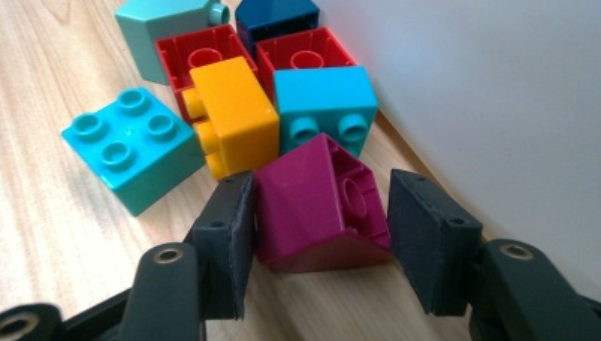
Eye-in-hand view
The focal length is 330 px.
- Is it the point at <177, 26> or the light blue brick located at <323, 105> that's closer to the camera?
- the light blue brick located at <323, 105>
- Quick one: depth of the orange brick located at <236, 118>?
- about 96 mm
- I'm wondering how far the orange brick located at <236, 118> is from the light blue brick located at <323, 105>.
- about 27 mm
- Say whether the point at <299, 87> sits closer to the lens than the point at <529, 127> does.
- nope
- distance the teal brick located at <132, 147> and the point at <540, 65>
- about 108 mm
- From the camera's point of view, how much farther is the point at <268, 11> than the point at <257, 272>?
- about 25 mm
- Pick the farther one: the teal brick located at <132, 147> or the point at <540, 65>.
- the teal brick located at <132, 147>
